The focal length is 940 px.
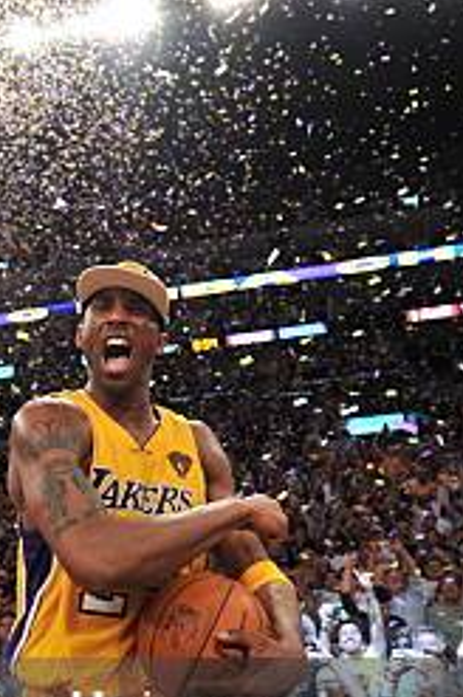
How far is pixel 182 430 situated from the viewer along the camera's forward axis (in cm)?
253

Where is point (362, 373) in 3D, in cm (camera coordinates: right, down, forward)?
(301, 67, 2268)

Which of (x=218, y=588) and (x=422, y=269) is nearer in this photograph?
(x=218, y=588)

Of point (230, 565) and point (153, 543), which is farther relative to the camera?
point (230, 565)

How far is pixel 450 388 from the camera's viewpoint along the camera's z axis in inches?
836

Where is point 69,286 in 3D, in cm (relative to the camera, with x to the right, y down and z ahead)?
(-461, -171, 2644)

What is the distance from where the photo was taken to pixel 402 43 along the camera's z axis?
18604mm

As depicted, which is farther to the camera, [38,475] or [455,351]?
[455,351]

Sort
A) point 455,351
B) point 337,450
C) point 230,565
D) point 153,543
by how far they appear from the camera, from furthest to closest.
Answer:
1. point 455,351
2. point 337,450
3. point 230,565
4. point 153,543

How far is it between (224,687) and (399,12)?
17093mm

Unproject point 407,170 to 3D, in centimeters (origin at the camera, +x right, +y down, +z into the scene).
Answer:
(415, -419, 2413)

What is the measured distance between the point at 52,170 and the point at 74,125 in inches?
46.5

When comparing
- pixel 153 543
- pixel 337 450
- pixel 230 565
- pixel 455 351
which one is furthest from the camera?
pixel 455 351

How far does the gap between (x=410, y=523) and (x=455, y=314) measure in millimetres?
11937

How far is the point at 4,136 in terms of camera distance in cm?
2108

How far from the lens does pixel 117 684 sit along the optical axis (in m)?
2.07

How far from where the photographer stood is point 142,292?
7.83ft

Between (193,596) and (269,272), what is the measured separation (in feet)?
76.6

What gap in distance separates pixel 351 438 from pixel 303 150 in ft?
22.6

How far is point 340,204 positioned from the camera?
25189 mm

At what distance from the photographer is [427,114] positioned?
21.5 m

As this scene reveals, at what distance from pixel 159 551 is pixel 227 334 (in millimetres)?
23086

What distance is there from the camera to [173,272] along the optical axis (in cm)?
2558
